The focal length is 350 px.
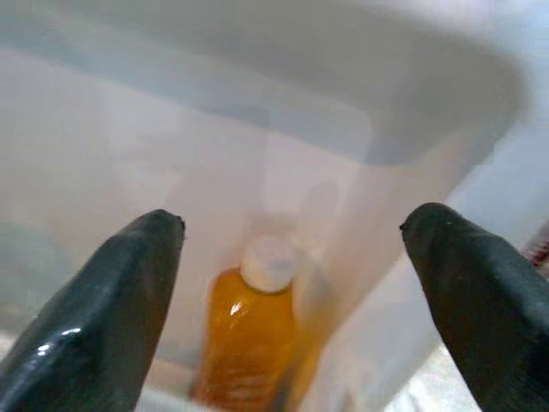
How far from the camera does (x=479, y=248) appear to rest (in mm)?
71

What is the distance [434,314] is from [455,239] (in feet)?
0.073

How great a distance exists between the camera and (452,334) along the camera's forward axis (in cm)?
7.8

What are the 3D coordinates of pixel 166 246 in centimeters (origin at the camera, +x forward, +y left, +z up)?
(8.4, 2.6, -1.1)

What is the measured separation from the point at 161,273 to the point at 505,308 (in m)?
0.070

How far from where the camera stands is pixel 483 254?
0.069 metres

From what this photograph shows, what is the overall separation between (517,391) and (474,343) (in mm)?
10

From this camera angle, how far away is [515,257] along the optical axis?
0.224 ft

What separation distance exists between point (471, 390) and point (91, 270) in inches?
3.19

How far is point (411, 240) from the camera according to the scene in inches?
3.98

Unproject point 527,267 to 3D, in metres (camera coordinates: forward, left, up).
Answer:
(0.066, -0.048, -0.013)

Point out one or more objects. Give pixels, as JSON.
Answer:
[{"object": "orange bottle", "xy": [250, 330]}]

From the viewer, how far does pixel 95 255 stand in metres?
0.071

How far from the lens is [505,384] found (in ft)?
0.205

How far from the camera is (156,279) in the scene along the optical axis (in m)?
0.077
